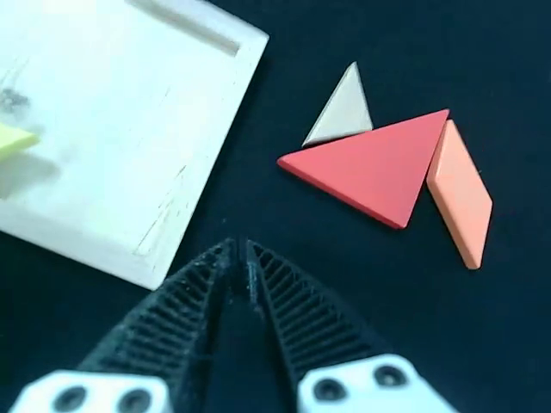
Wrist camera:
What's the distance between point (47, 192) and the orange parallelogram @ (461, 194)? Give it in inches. About 7.5 in apart.
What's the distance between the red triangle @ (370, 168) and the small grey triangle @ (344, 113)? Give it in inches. About 1.1 in apart.
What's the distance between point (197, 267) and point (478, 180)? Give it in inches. About 6.2 in apart.
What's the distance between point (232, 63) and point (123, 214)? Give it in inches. About 3.3 in apart.
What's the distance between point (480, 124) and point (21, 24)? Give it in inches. About 8.9 in apart.
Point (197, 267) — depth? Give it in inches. The depth is 4.6 in.
